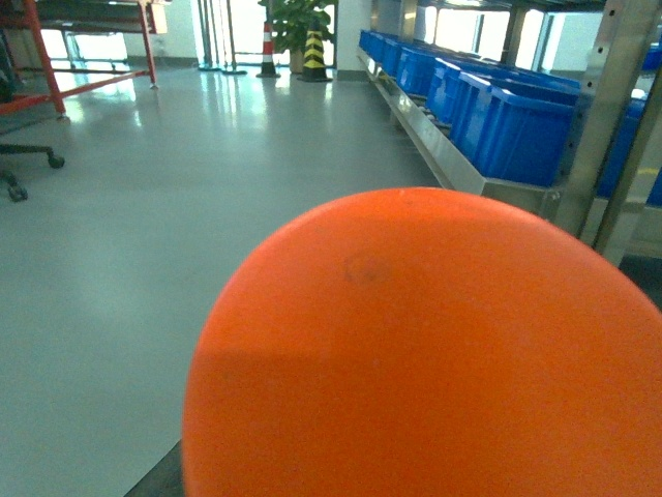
Let me know the depth of the surface at (308, 439). Use mm. 63 mm
Do you think the surface at (397, 229) or the surface at (528, 170) is closer to the camera? The surface at (397, 229)
camera to the surface at (478, 447) distance pls
Use mm. 61 mm
Estimate how far from the lens the surface at (421, 327) is. Use mm. 70 mm
depth of the surface at (338, 335)
Use mm. 70 mm
I need to know if the surface at (601, 367) is closer than 90 mm to the camera. True or false? True
